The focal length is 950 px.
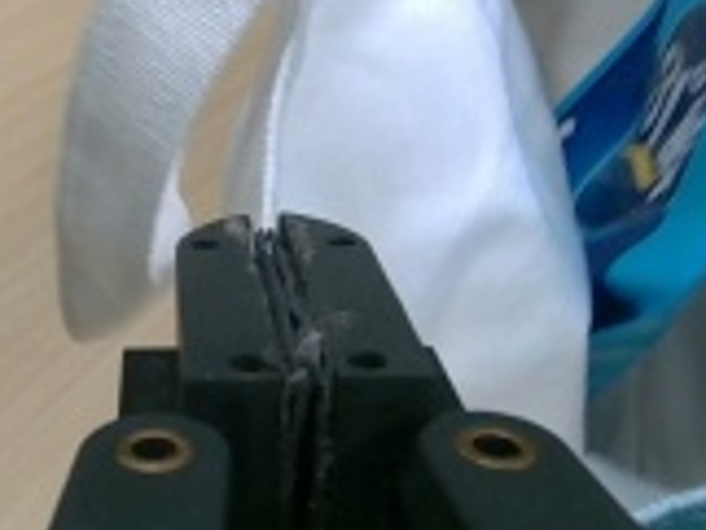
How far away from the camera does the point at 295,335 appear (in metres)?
0.092

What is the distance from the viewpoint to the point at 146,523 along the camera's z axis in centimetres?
6.2

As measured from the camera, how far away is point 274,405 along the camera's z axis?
0.263ft

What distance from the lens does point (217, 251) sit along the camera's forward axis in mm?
112

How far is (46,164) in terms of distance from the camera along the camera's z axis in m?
0.489

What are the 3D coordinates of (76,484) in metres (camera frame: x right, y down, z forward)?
(-0.020, 0.016, 0.066)

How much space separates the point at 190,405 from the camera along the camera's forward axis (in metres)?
0.079

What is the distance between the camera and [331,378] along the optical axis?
0.081 meters

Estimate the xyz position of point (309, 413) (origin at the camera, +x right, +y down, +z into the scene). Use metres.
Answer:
(-0.004, 0.013, 0.085)

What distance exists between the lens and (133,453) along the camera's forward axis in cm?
7.2

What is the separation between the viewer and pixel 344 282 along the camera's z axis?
9.8 centimetres
